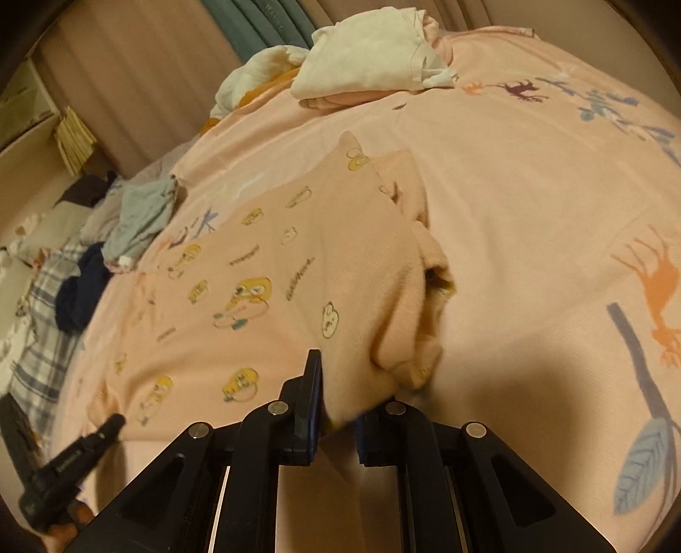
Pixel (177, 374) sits 15.5 cm from the camera.
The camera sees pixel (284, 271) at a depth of 16.4 cm.
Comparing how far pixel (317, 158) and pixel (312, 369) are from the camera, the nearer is pixel (312, 369).
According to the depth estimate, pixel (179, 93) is 84.0 cm from the camera.
